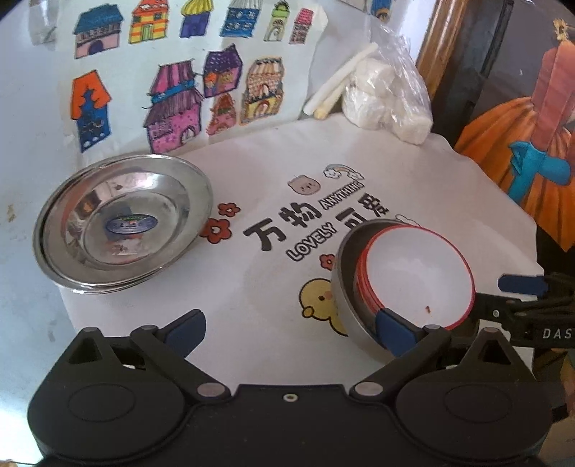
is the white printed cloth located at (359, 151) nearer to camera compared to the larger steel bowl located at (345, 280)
Nope

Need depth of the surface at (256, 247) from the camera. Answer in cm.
Somewhere near 23.6 centimeters.

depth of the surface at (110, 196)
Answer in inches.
I'd say 8.7 inches.

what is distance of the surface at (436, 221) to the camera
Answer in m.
I'd say 0.326 meters.

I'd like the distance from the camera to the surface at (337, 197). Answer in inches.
About 12.2 inches.

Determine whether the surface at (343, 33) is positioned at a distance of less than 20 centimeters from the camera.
Nope

